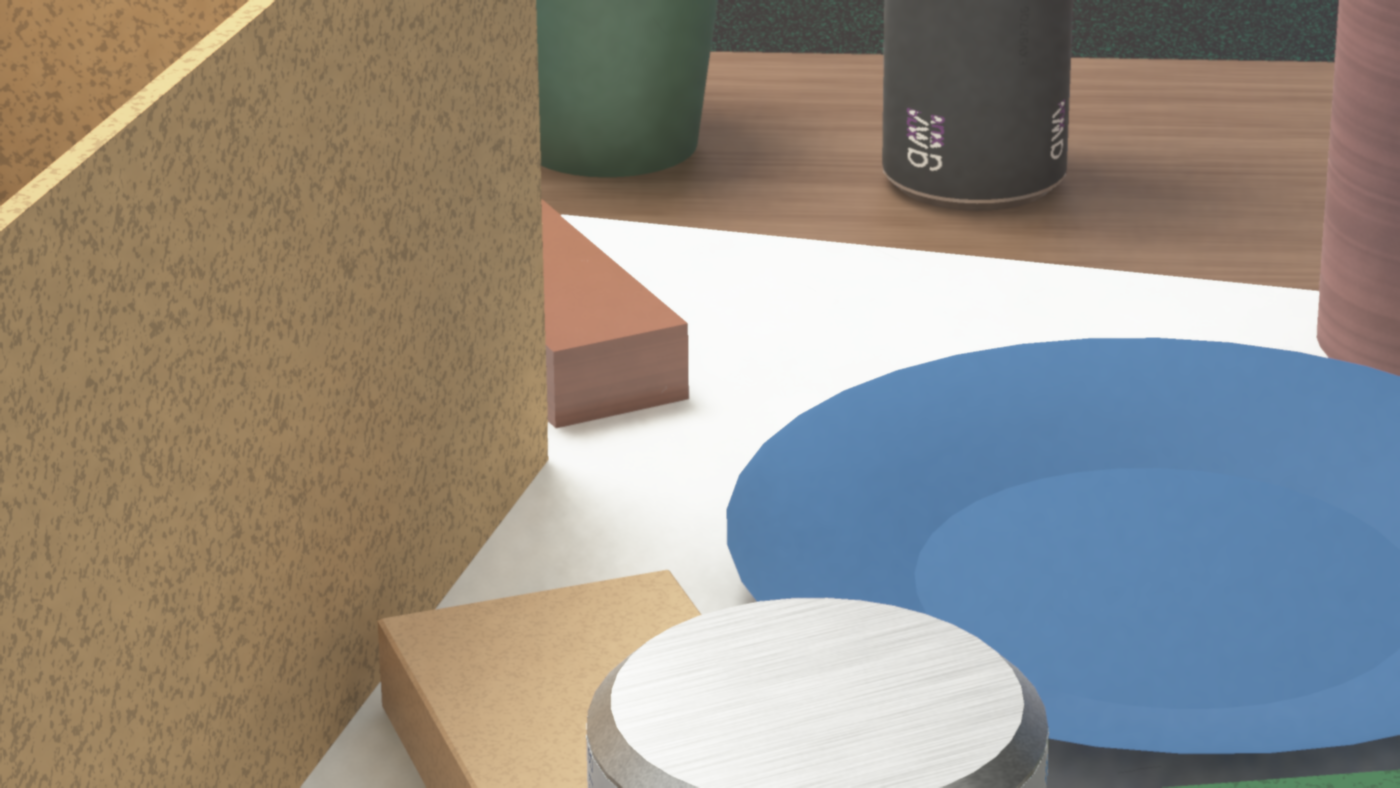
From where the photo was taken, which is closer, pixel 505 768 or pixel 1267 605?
pixel 505 768

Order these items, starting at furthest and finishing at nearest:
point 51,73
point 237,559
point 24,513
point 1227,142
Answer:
point 1227,142 > point 51,73 > point 237,559 > point 24,513

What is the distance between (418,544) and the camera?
84.4 centimetres

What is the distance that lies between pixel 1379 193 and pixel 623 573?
219 mm

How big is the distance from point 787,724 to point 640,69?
0.50 metres

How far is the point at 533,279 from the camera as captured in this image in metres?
0.90

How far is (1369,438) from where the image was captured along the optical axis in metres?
0.91

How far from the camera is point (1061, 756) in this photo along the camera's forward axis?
80.0 centimetres

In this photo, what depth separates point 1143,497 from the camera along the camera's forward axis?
89.8 centimetres

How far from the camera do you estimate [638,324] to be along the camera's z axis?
0.95 m

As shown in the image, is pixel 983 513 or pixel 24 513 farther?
pixel 983 513

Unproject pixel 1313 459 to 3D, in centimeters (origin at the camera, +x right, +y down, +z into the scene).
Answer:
(14.7, 1.6, 90.7)

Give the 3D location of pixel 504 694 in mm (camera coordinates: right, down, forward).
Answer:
(-40, 62, 780)

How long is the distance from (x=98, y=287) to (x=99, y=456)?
0.102 ft

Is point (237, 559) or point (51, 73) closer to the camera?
point (237, 559)

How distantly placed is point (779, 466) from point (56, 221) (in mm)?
274

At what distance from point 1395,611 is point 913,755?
28.6cm

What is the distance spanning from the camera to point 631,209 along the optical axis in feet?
3.52

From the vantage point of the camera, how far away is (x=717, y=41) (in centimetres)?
334.1

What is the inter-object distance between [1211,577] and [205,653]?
0.816ft

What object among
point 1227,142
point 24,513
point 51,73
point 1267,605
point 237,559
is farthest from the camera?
point 1227,142

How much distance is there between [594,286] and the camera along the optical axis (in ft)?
3.18

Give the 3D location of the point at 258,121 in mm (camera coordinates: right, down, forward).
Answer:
(-85, -52, 726)
